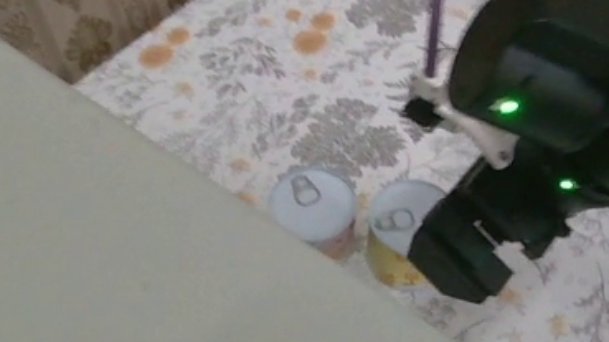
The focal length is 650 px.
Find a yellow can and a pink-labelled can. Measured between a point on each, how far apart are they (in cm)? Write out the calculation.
Yellow can: pixel (396, 212), depth ≈ 53.7 cm
Pink-labelled can: pixel (312, 204), depth ≈ 54.5 cm
Gap in the image plane ≈ 7.0 cm
Depth gap = 54.5 − 53.7 = 0.8 cm
Straight-line distance = √(gap in the image plane² + depth gap²) = √(7.0² + 0.8²) = 7.0 cm
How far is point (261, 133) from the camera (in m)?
0.68
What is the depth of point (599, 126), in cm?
27.9
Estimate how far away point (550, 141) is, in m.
0.29
